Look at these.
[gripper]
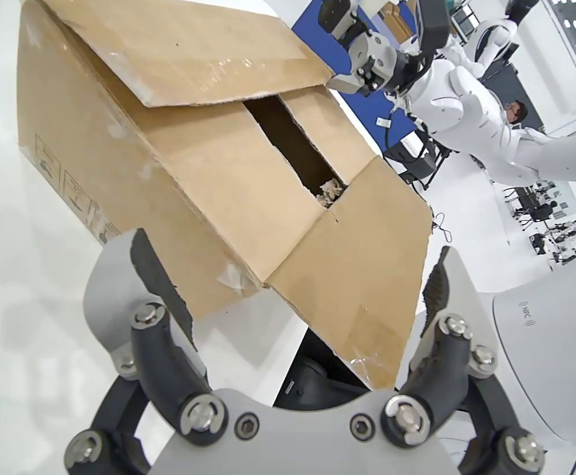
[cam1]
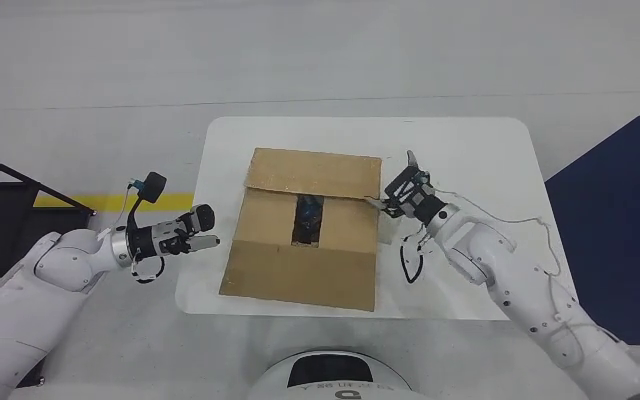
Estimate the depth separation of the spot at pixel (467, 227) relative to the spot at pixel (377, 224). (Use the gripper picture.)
~322.1 cm
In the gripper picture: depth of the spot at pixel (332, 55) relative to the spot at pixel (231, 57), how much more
~78.3 cm
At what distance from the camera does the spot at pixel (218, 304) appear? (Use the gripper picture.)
~21.2 cm
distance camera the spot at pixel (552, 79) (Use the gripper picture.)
~609.6 cm
